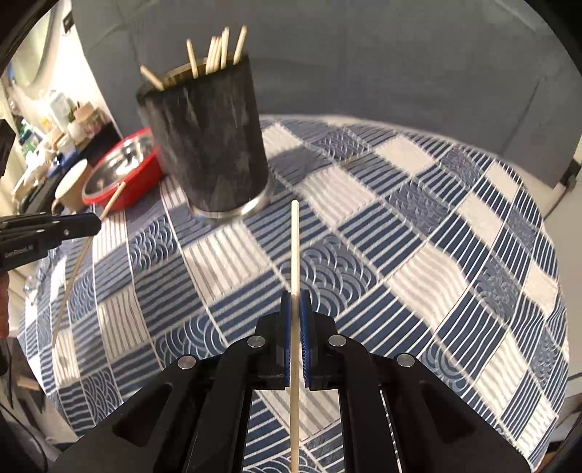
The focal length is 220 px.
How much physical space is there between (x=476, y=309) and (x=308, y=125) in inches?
14.10

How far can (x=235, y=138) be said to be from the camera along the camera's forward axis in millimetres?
176

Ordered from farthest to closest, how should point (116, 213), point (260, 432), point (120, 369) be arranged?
point (116, 213)
point (120, 369)
point (260, 432)

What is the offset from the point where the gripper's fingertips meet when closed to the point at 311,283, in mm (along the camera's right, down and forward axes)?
(19, 1, 71)

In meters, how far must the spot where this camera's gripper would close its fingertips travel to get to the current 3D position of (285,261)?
0.09

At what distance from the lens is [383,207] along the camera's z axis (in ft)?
0.79

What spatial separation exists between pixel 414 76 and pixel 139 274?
1.551 ft

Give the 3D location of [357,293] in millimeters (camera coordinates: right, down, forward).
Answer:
(61, 46, 191)

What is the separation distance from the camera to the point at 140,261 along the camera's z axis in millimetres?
228

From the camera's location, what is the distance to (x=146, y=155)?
0.995 feet

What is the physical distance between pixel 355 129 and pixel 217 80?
0.27m

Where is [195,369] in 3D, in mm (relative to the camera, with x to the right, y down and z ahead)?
(-31, 42, 60)

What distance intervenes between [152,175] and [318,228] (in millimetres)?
241

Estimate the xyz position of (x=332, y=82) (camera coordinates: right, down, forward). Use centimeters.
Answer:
(6.8, -25.6, 28.9)

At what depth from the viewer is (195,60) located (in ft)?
0.54

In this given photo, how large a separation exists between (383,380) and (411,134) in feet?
1.26

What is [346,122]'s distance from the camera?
339 millimetres

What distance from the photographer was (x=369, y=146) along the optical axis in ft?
0.99

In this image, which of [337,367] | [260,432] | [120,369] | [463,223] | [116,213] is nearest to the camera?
[337,367]

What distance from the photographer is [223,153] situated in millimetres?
178

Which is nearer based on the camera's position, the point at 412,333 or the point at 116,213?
the point at 412,333

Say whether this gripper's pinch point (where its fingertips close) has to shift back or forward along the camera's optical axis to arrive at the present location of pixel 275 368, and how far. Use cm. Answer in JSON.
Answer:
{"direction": "back", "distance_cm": 6.2}

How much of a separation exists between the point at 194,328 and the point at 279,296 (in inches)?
3.42

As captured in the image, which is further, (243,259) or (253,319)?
(243,259)

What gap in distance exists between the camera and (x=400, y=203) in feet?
0.79

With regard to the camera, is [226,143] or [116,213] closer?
[226,143]

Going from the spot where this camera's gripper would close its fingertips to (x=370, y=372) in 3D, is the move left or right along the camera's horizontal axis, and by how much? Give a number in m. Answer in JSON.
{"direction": "right", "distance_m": 0.024}
